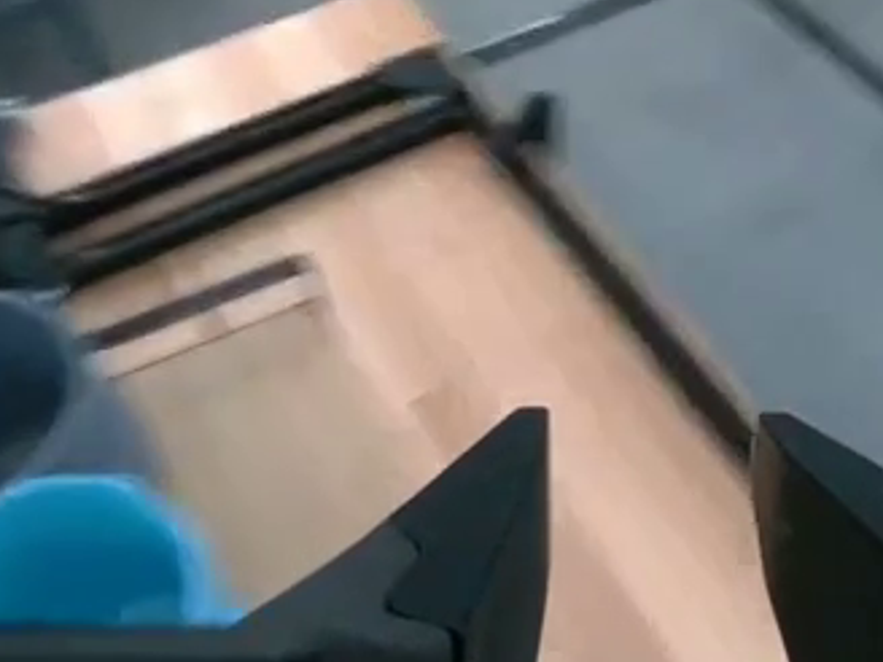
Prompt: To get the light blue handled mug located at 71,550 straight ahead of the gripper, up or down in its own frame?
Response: It's down.

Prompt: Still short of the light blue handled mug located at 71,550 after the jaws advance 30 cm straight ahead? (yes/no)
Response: no

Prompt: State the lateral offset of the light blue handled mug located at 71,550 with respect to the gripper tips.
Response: 0.169 m left or so.

